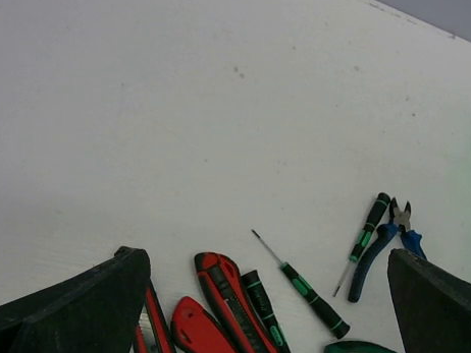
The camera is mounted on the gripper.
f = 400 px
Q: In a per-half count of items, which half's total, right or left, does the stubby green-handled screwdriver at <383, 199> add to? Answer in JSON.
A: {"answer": "right"}
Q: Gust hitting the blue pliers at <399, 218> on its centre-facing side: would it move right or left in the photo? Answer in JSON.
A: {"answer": "right"}
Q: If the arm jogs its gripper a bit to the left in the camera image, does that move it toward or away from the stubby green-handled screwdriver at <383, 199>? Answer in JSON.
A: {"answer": "away from"}
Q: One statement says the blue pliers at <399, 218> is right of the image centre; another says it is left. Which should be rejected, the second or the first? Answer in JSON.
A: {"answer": "the second"}
